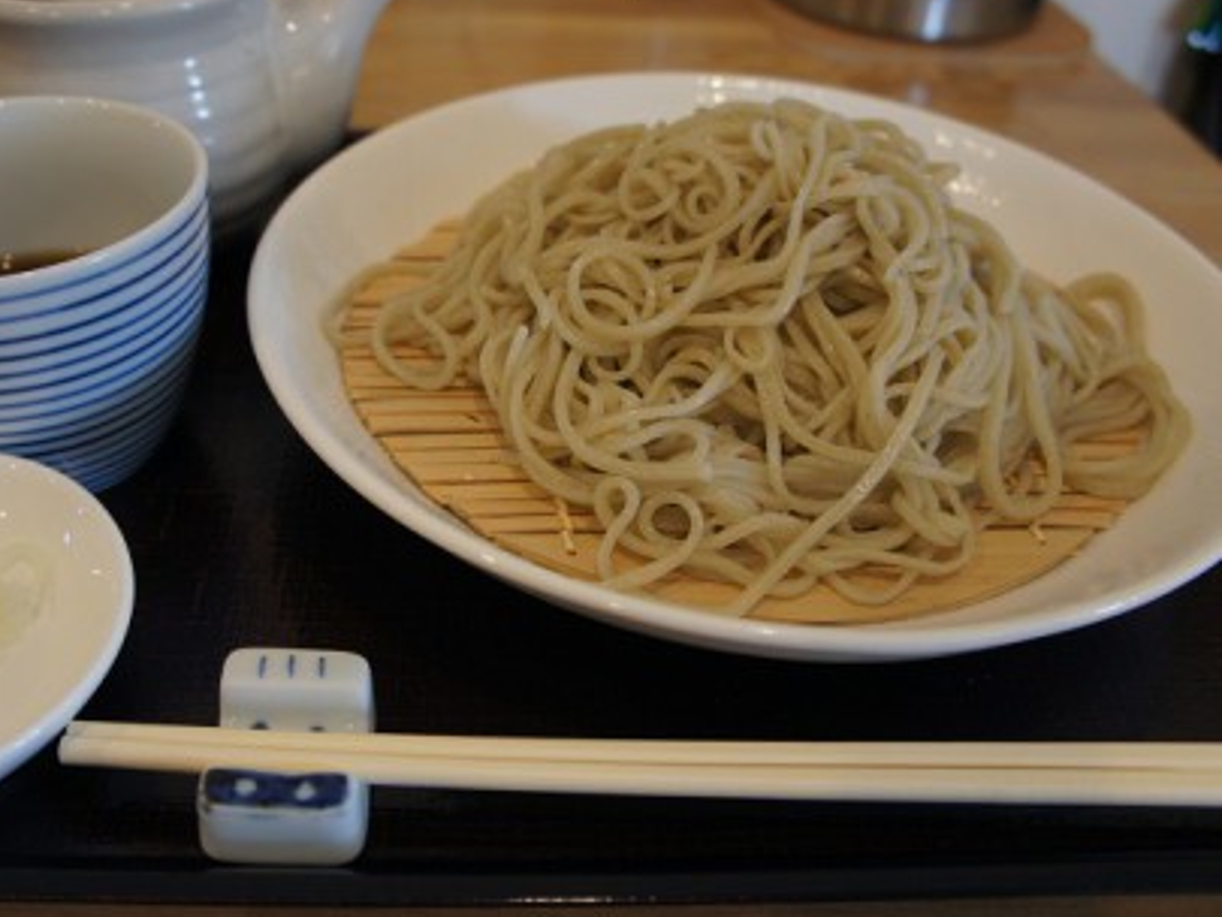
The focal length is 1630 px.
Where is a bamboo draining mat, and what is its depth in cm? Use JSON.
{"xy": [571, 538], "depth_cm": 34.0}
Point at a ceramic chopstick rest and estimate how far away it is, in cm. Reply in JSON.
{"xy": [285, 794], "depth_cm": 27.9}
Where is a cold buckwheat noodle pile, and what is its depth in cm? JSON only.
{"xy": [779, 354], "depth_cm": 35.8}
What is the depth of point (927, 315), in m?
0.353
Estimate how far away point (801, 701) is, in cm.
31.5
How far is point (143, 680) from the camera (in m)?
0.315
